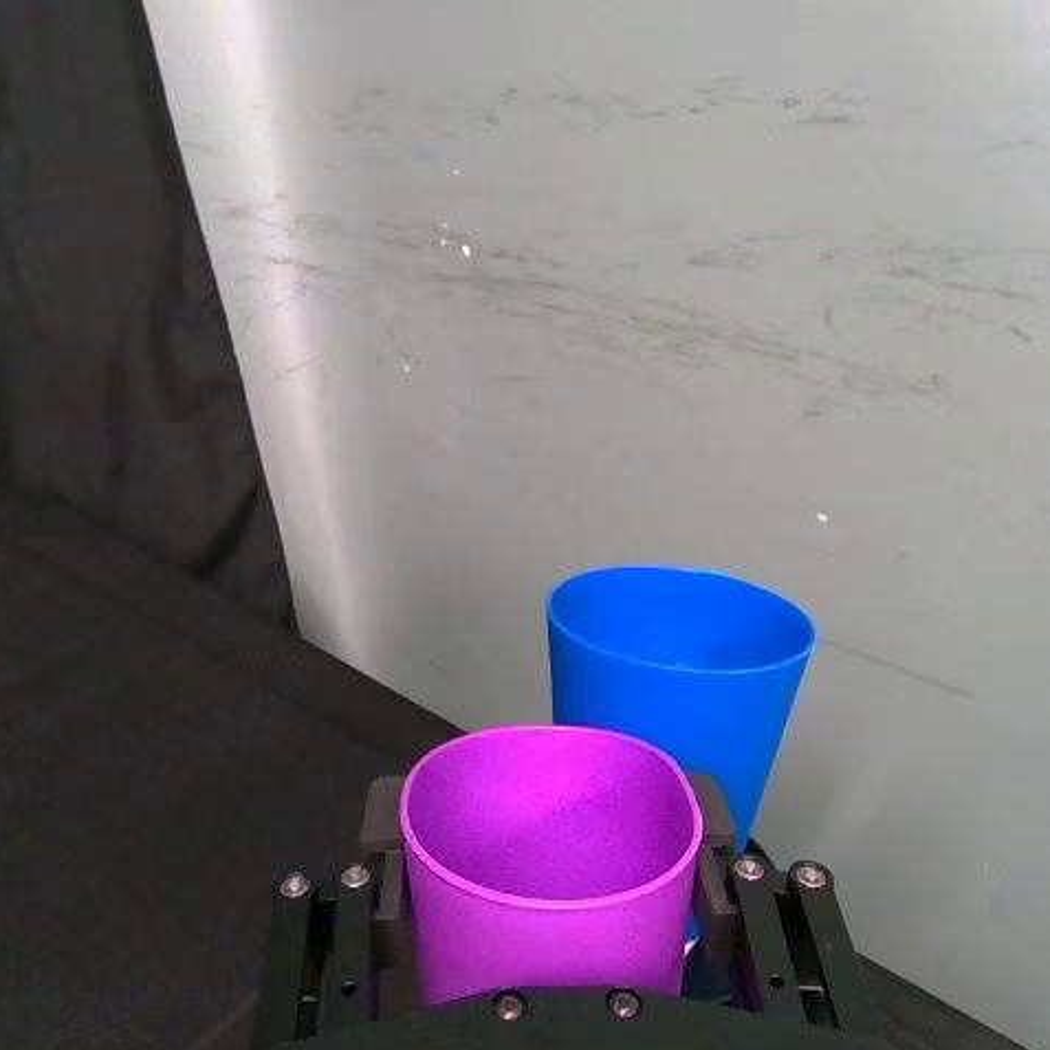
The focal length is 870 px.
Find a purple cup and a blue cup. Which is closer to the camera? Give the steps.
Purple cup: at (553, 837), depth ≈ 17.0 cm
Blue cup: at (714, 681), depth ≈ 19.1 cm
Depths: 17.0 < 19.1
Answer: purple cup
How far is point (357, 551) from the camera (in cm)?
99.2
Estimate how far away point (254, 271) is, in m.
0.93
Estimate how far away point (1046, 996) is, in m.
0.57
